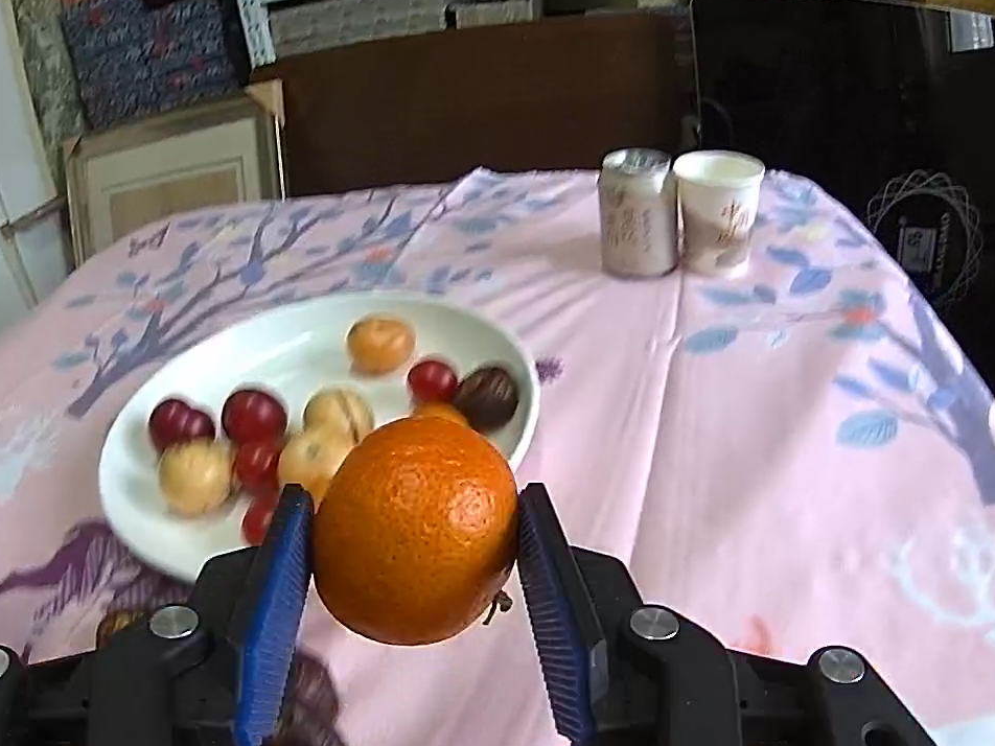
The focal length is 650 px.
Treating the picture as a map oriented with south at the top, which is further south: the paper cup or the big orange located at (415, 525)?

the paper cup

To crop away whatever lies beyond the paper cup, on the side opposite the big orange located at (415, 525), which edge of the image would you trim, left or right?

right

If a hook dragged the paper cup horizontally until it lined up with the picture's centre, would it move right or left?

left

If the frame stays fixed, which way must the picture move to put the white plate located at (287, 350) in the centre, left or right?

right

